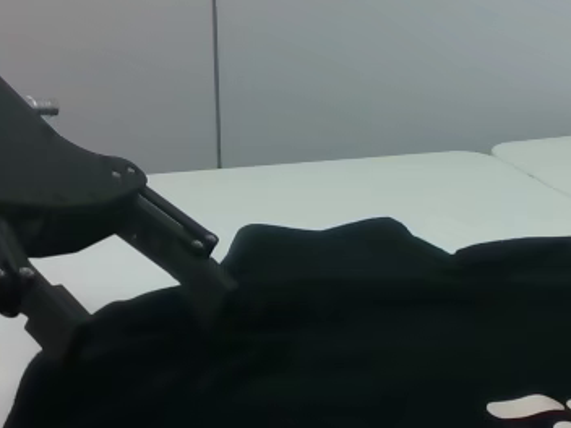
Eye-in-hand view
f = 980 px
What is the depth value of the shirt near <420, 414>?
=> 43 cm
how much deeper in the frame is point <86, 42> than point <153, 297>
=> 34 cm
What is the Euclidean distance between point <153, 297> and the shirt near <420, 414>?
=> 17 cm
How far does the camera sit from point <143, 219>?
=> 43 cm
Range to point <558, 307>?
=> 53 cm
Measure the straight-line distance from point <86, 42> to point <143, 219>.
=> 47 cm
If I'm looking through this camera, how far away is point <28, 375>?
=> 47 cm
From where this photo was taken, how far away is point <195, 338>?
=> 49 cm
